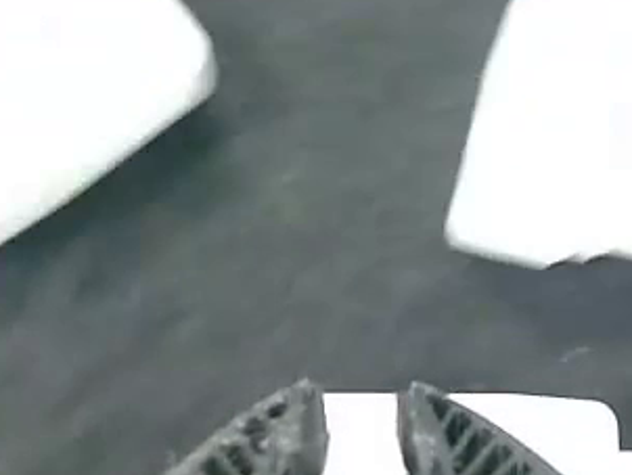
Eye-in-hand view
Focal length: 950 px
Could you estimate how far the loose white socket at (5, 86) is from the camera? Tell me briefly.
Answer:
Estimated at 15.1 centimeters.
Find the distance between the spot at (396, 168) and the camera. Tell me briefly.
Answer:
Estimated at 17.4 centimeters.
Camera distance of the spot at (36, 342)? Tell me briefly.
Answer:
Looks like 16.4 centimeters.
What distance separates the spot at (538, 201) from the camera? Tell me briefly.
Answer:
The spot at (538, 201) sits about 15.7 centimeters away.
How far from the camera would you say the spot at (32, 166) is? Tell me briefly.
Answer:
15.2 centimeters, roughly.
